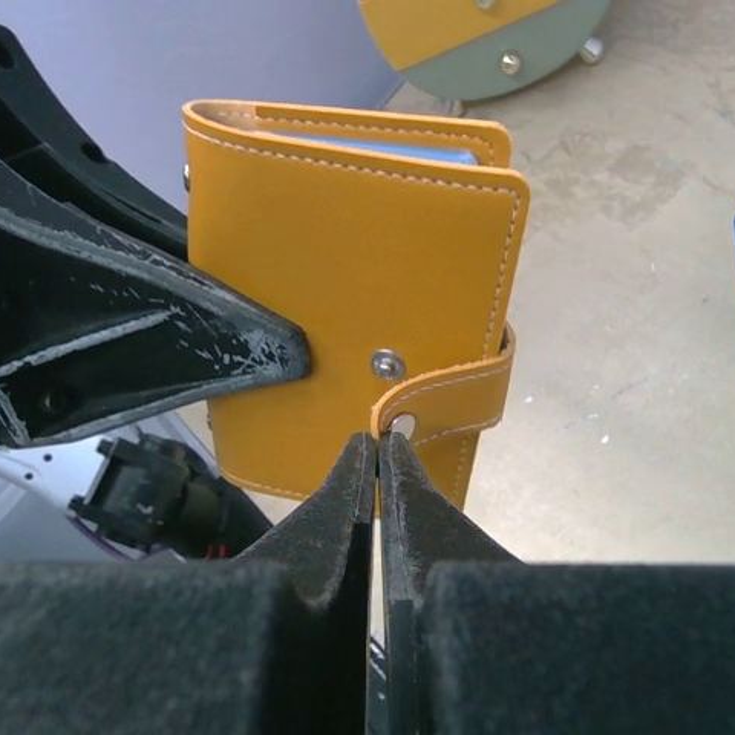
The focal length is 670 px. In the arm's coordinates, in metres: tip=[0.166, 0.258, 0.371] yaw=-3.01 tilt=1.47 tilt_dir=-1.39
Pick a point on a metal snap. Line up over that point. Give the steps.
Metal snap: at (386, 365)
Spot straight below the gripper: (634, 670)
Gap right in the picture ≈ 0.002 m
Gap up in the picture ≈ 0.021 m
Picture right, in the arm's axes = (cos(yaw), sin(yaw)) = (cos(-3.01), sin(-3.01)) = (-0.991, -0.131)
Picture up, in the arm's axes = (-sin(yaw), cos(yaw)) = (0.131, -0.991)
Move = gap right * picture right + gap up * picture up = 0.002 * (-0.991, -0.131) + 0.021 * (0.131, -0.991) = (0.001, -0.021) m
Goal = tip + move = (0.166, 0.258) + (0.001, -0.021) = (0.167, 0.237) m
Length of the move = sqrt(0.001^2 + (-0.021)^2) = 0.021 m
Lined up to begin with (within 0.02 m)? 0.021 >= 0.02, so no
